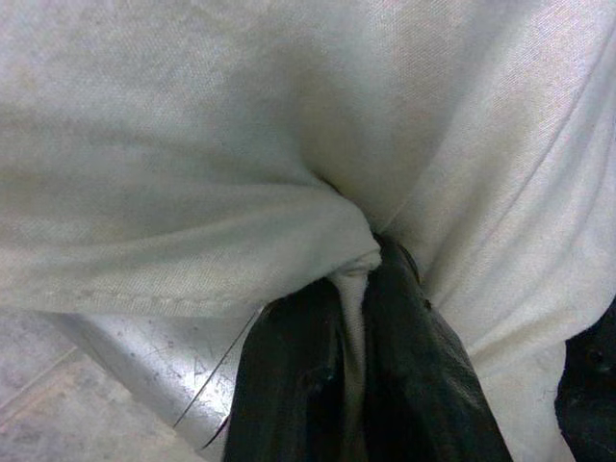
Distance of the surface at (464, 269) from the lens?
0.084 m
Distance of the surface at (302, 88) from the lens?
0.062 m
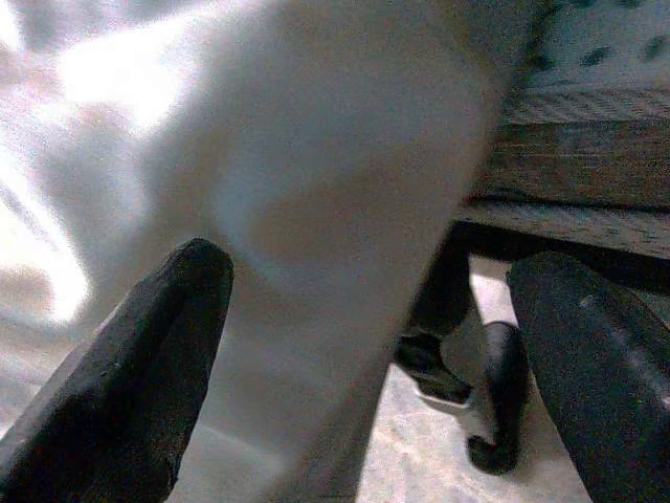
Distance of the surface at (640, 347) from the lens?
0.064 m
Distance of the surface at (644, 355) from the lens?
0.063 m
